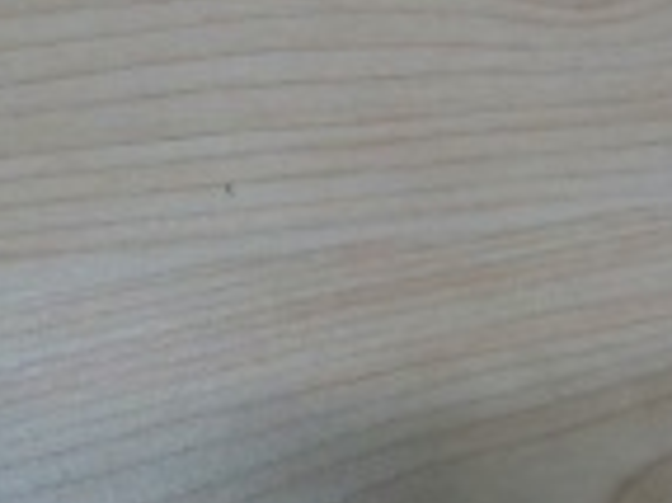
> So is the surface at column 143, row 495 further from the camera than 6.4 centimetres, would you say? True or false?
True
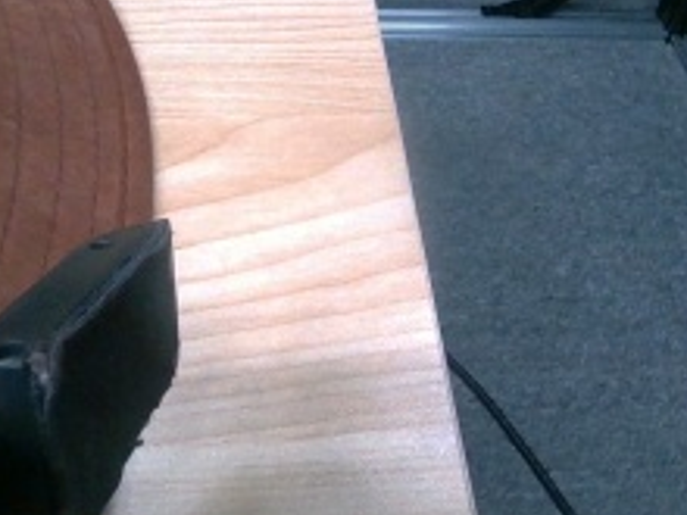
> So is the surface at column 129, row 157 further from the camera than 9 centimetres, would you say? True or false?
True
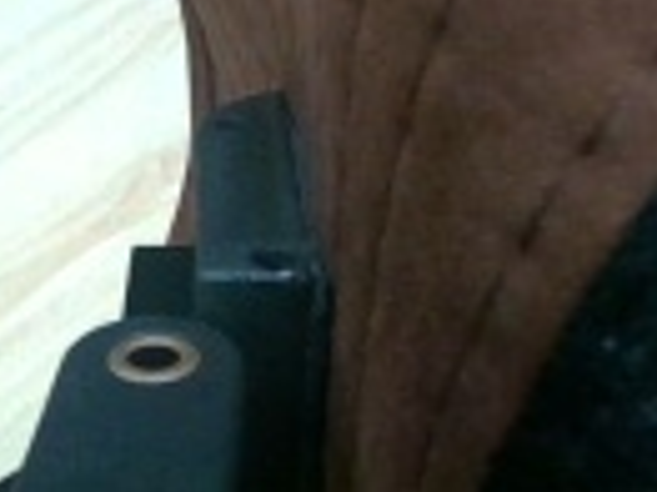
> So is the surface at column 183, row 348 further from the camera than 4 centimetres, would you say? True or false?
True
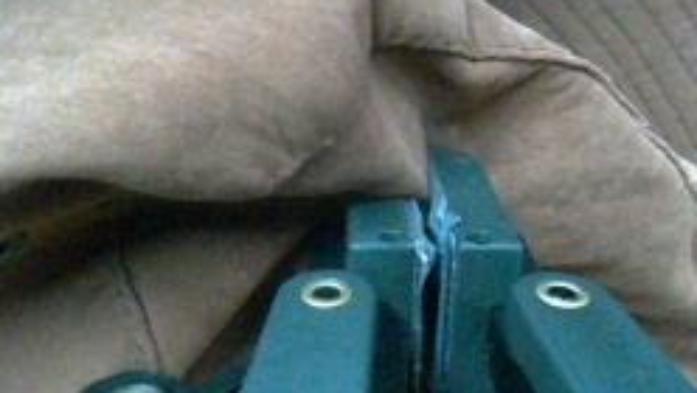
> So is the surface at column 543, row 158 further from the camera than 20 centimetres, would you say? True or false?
False
